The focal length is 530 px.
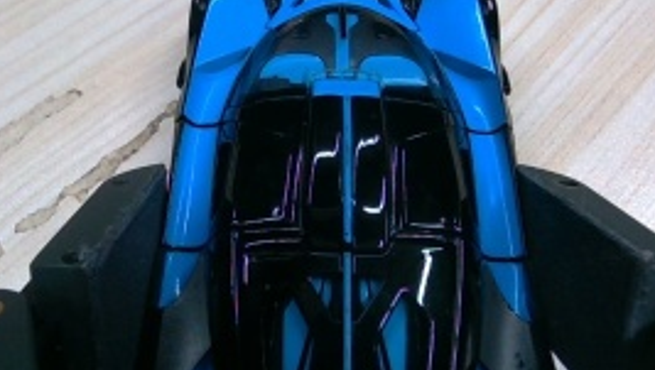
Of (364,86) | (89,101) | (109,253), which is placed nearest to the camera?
(109,253)

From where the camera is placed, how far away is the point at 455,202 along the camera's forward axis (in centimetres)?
7.9

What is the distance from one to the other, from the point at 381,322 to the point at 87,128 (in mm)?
94

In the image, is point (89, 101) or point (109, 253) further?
point (89, 101)

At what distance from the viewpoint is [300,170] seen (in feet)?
0.255

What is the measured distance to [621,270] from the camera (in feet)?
0.220

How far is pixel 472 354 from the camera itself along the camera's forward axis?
0.235ft

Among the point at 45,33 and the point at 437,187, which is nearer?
the point at 437,187

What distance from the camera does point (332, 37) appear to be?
90 millimetres

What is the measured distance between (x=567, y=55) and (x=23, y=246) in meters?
0.141

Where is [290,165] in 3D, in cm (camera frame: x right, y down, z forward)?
(-0.6, -0.3, 7.8)

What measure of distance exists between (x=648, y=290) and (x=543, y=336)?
0.055 feet

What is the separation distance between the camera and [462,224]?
78 mm

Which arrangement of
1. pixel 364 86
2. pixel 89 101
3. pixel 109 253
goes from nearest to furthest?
1. pixel 109 253
2. pixel 364 86
3. pixel 89 101

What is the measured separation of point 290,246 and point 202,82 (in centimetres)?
3.5

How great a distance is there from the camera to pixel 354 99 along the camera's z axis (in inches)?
3.22

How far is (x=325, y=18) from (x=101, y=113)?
0.227ft

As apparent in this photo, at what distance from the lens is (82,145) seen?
0.415 feet

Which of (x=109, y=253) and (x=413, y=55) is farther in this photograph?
(x=413, y=55)

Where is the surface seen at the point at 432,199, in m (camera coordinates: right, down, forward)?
(0.015, 0.002, 0.078)

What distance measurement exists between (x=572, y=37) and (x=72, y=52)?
13.4 cm

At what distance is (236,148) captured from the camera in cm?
8.2

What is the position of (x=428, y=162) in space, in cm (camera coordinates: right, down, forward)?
(1.5, -0.3, 8.1)
